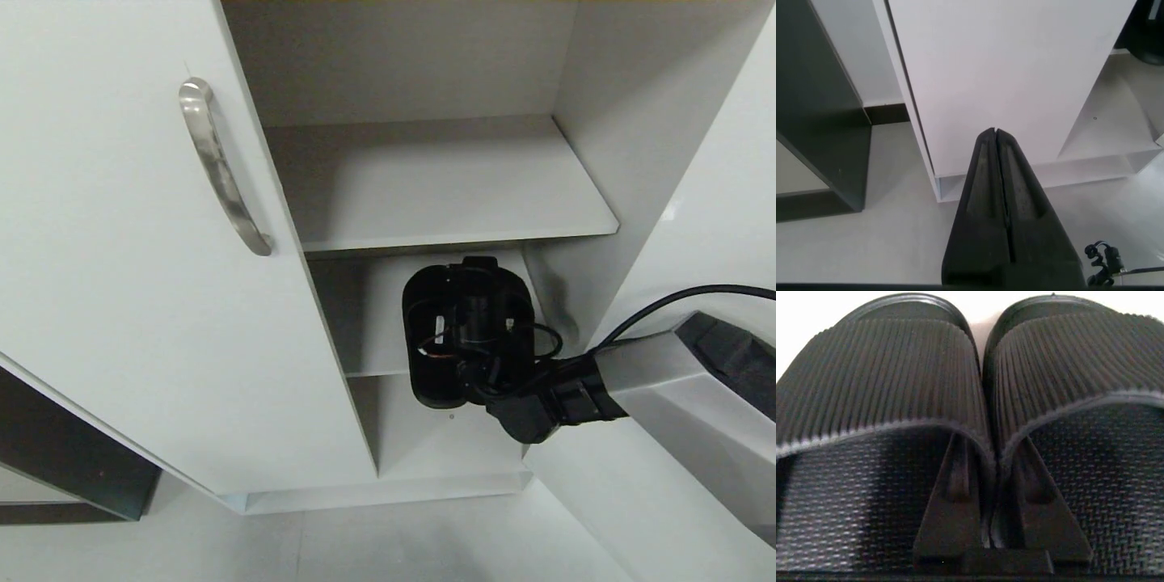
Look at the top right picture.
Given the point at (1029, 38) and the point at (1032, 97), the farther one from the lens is the point at (1032, 97).
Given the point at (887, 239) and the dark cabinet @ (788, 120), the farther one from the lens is the point at (887, 239).
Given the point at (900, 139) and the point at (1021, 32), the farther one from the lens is the point at (900, 139).
